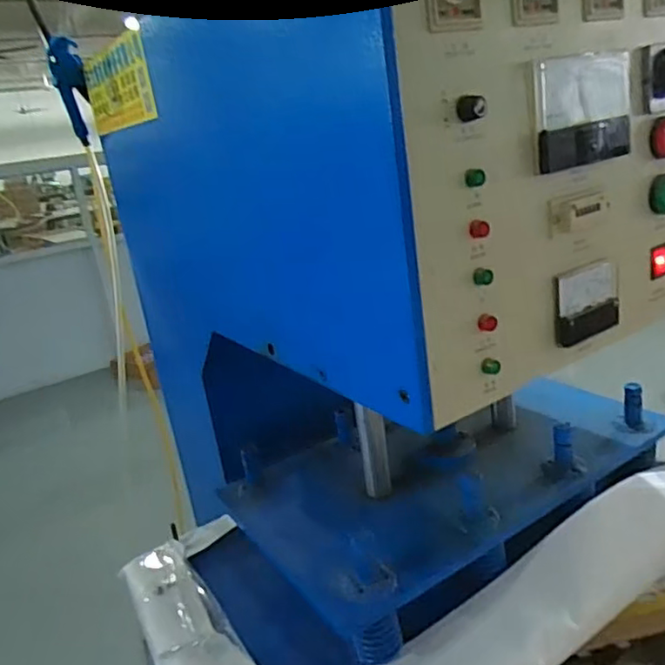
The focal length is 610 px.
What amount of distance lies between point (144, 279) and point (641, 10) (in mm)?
808

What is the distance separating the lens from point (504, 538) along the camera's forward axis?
609 mm

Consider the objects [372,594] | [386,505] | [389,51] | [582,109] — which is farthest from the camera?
[386,505]

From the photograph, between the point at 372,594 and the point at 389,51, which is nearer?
the point at 389,51

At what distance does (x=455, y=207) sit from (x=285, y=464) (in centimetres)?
48.9

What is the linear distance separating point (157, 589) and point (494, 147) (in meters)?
0.58

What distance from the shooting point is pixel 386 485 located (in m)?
0.67

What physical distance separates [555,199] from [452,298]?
0.396 feet

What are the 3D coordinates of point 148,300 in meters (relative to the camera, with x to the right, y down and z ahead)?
(-0.316, -0.055, 1.049)

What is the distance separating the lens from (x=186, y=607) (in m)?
0.64

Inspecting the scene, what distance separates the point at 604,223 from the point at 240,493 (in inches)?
19.10

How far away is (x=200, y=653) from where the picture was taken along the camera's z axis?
578 mm

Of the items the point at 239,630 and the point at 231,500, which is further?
the point at 231,500

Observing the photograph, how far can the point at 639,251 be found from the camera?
0.55m

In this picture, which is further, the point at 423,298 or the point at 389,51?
the point at 423,298

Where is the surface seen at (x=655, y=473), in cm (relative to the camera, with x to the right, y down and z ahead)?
(37.7, 16.5, 71.3)

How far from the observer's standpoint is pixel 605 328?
0.52m

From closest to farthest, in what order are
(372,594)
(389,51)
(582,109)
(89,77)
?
(389,51) → (582,109) → (372,594) → (89,77)

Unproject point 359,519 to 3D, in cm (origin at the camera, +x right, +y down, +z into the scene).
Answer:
(2.8, 19.0, 62.2)

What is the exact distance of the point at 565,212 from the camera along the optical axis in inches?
18.59

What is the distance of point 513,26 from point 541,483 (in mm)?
458

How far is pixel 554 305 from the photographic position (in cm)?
49.2

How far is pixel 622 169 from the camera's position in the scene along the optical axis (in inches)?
19.70
